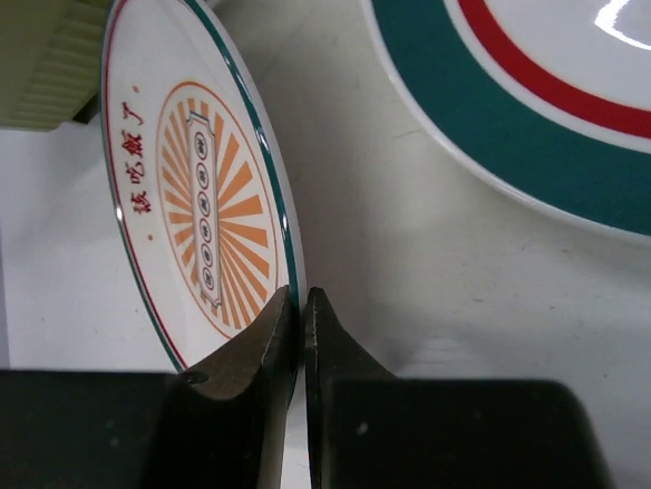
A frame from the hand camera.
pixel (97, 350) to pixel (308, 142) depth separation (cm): 20.8
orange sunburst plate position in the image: (192, 194)
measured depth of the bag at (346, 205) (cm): Not in frame
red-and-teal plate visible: Yep
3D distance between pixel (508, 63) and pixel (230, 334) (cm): 16.2
